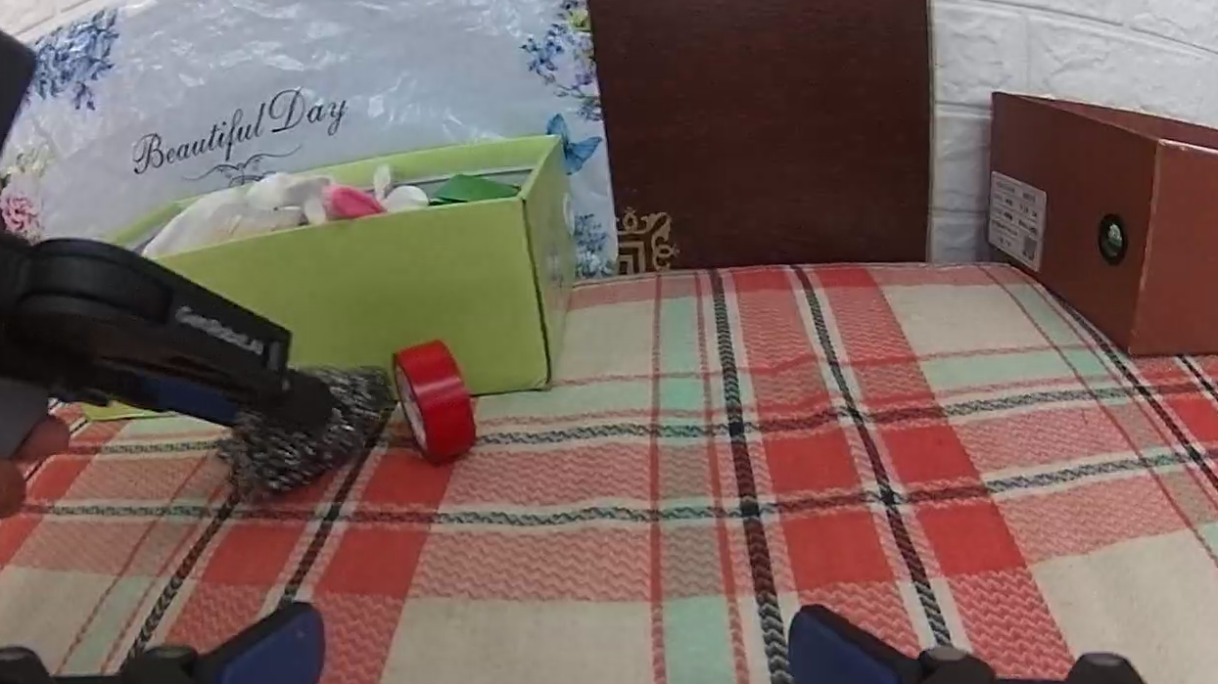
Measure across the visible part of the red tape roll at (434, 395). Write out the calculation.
True size ~ 4.5 cm
Edges: (414, 346), (456, 456)
Size in pixels = sqrt((456 - 414)**2 + (456 - 346)**2) = 118 px
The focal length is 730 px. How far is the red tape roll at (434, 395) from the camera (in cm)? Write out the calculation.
Depth = focal length * true size / size in pixels = 730 * 4.5 / 118 = 27.8 cm
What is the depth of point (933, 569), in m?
0.204
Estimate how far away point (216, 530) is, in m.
0.262
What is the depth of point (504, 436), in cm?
29.8
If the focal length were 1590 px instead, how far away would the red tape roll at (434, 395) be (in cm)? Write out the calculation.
Depth = focal length * true size / size in pixels = 1590 * 4.5 / 118 = 60.6 cm
